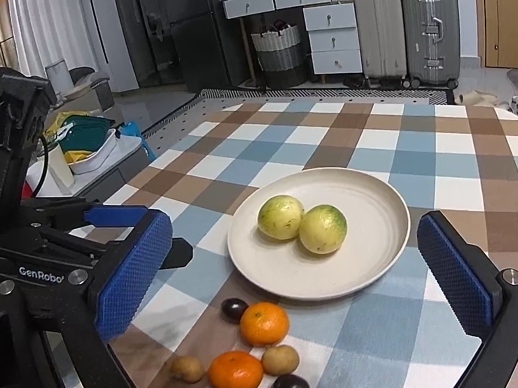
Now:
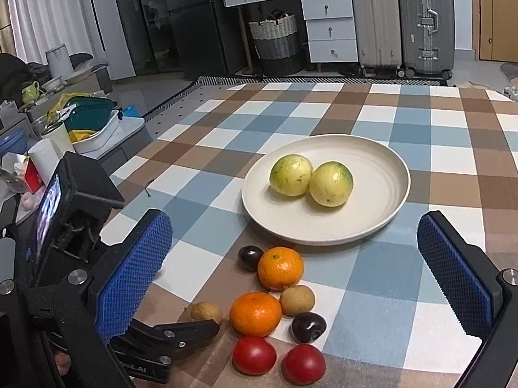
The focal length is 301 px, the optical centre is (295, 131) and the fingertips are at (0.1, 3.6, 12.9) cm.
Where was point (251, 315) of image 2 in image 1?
[229, 378]
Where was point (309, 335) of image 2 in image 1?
out of view
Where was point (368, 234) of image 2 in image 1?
[362, 287]
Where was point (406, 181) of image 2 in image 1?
[406, 223]
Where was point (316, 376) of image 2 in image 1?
out of view
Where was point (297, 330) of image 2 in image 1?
out of view
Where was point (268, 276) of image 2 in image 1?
[249, 335]
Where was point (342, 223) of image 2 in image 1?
[334, 274]
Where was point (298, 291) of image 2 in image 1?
[280, 353]
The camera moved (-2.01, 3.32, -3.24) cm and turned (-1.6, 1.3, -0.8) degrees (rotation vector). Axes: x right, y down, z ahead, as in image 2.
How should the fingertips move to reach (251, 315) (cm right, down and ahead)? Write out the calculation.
In image 1: (229, 378)
Lens distortion: too large to triangulate
Depth by eye ≈ 19.3 cm
Right of the camera ≈ -3.3 cm
Down from the camera ≈ 13.8 cm
Offset = (right, down, depth) − fingertips = (-3.3, 13.8, 19.3) − (0.1, 3.6, 12.9) = (-3.4, 10.2, 6.4) cm
Would the fingertips close on that exact spot? no
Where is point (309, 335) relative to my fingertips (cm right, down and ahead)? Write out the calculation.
In image 1: out of view, so can't triangulate
Depth by eye ≈ 18.8 cm
Right of the camera ≈ 1.1 cm
Down from the camera ≈ 15.3 cm
Offset = (right, down, depth) − fingertips = (1.1, 15.3, 18.8) − (0.1, 3.6, 12.9) = (1.0, 11.7, 5.9) cm
Would the fingertips close on that exact spot? no
